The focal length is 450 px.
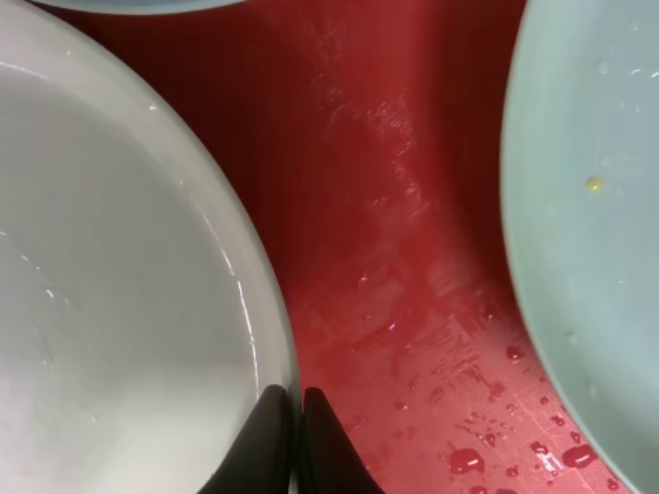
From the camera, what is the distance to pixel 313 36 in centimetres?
9.8

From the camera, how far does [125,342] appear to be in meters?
0.116

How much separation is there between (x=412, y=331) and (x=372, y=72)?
61mm

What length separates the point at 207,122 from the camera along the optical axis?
103mm

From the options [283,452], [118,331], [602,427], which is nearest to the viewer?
[283,452]

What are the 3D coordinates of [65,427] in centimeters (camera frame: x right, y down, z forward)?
(-7.6, 5.2, 12.2)

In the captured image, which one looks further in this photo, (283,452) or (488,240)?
(488,240)

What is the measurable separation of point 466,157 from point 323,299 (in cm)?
4.7

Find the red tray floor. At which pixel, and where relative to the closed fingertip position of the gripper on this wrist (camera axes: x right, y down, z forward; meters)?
(408, 275), offset (0.027, -0.028, 0.013)

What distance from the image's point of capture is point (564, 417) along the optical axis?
0.369ft

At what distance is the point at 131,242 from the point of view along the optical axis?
0.360ft

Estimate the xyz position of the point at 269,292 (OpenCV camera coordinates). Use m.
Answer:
(-0.015, 0.011, 0.108)

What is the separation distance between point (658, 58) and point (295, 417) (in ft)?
0.325

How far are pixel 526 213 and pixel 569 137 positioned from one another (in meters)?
0.017

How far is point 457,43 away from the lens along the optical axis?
96mm

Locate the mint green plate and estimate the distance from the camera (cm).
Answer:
[640,206], 9.6 cm

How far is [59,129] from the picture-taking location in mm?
103

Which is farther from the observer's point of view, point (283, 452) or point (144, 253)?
point (144, 253)

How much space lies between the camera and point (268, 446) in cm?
6.7
